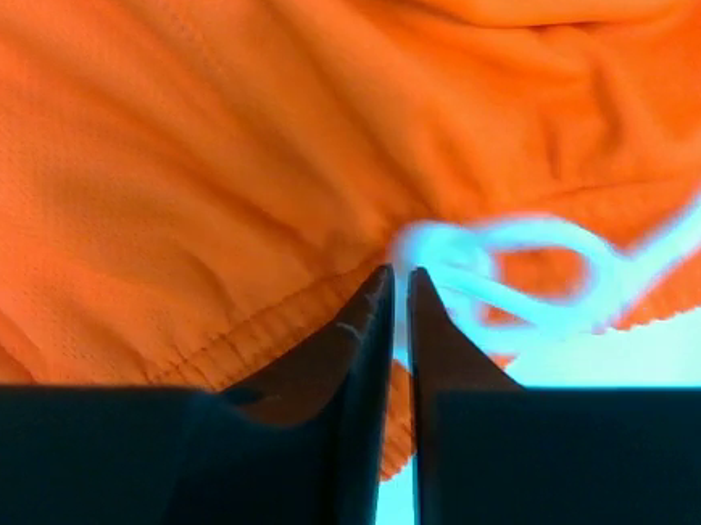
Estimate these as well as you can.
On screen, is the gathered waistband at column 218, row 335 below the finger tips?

Yes.

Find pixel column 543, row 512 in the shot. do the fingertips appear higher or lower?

The fingertips are higher in the shot.

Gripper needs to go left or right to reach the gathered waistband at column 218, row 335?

I'm going with left.

